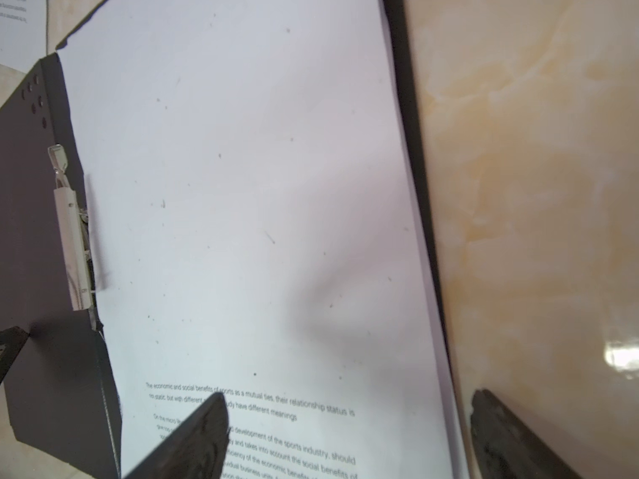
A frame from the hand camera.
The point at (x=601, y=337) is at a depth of 7.2 cm.
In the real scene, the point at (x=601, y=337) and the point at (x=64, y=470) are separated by 42.2 cm, point to point.
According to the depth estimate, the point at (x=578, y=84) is 7.1 cm from the camera.
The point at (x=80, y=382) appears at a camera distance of 24.5 cm.
